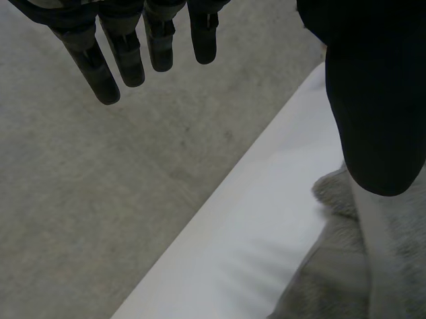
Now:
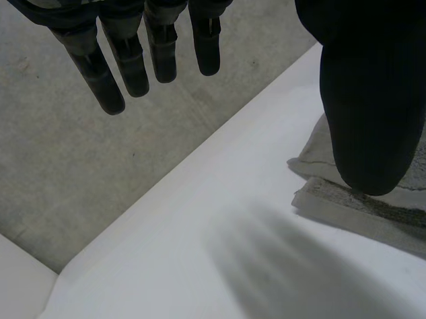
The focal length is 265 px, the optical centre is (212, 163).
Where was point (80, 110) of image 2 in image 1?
[48, 210]
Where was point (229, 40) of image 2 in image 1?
[200, 116]
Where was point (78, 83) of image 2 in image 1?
[45, 181]
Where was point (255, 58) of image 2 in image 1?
[228, 129]
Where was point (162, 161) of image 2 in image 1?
[146, 252]
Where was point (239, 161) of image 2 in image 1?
[235, 244]
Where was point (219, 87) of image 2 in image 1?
[197, 163]
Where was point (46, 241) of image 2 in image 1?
out of view
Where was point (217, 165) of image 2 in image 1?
[210, 251]
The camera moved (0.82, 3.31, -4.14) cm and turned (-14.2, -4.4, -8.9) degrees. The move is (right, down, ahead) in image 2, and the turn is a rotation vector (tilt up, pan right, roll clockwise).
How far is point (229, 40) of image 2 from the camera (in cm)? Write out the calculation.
Match in image 1: (200, 116)
Lens distortion: small
Corrected for the turn = (200, 116) rotated by (14.2, 4.4, 8.9) degrees = (234, 44)
Shift in x = 234 - 229 = 5 px, too small to triangulate
Depth by eye ~ 71.7 cm
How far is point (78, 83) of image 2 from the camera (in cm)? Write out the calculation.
Match in image 1: (45, 181)
Lens distortion: small
Corrected for the turn = (45, 181) rotated by (14.2, 4.4, 8.9) degrees = (73, 91)
Shift in y = 91 - 83 = 8 px, too small to triangulate
Depth by eye ~ 62.7 cm
